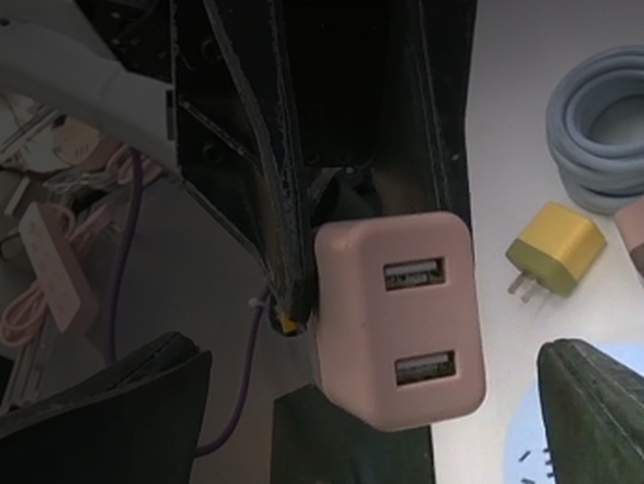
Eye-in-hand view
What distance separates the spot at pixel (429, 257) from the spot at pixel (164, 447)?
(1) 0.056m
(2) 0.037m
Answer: (1)
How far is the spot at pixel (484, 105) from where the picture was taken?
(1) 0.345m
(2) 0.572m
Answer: (2)
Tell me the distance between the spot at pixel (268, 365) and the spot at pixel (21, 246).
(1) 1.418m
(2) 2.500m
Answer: (2)
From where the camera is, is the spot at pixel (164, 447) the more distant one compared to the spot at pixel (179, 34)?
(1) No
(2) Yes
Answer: (1)
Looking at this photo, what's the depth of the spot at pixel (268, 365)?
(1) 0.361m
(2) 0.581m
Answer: (2)
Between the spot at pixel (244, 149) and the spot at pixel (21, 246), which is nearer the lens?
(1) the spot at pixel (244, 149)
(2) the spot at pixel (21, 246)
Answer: (1)
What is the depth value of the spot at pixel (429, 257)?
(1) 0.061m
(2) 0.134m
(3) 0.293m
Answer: (2)
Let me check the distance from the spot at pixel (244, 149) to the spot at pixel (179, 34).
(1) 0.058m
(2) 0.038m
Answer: (2)
